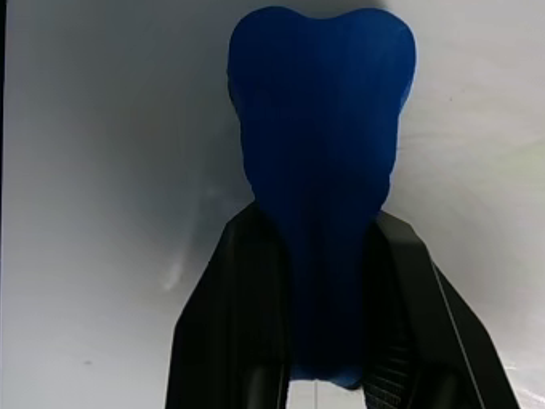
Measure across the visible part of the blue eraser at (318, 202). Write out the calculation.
Physical size ≈ 6.9 cm
Opposite edges: (316, 378), (322, 19)
Size in the image = √((322 - 316)² + (378 - 19)²) = 359 px
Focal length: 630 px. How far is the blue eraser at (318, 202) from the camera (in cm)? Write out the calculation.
Depth = focal length · physical size / size in the image = 630 · 6.9 / 359 = 12.1 cm
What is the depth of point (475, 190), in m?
0.152
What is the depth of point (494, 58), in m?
0.144
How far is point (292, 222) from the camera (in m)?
0.119
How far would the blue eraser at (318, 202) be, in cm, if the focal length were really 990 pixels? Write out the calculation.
Depth = focal length · physical size / size in the image = 990 · 6.9 / 359 = 19.0 cm
